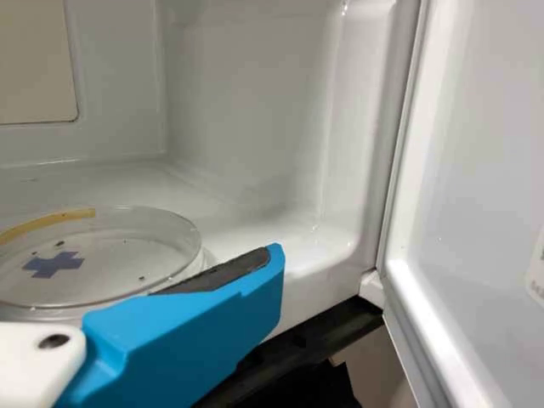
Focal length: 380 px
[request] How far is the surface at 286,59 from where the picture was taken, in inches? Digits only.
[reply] 9.2
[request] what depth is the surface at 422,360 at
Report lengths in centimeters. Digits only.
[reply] 14.6
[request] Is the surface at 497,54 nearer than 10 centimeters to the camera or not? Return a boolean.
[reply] false
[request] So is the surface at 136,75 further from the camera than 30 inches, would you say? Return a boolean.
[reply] false
